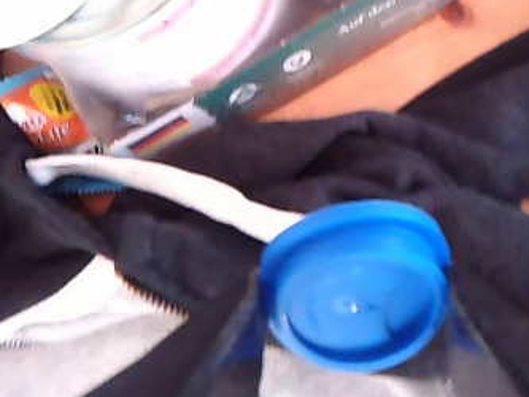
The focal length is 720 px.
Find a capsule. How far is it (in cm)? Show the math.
Pixel: (355, 283)
Opposite edges: (261, 286), (448, 286)
Apparent span = 448 - 261 = 187 px
Real span ≈ 3.0 cm
Distance from the camera = focal length × real span / apparent span = 720 × 3.0 / 187 = 11.6 cm
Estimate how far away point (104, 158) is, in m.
0.270
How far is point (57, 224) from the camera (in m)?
0.264
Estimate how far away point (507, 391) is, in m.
0.091
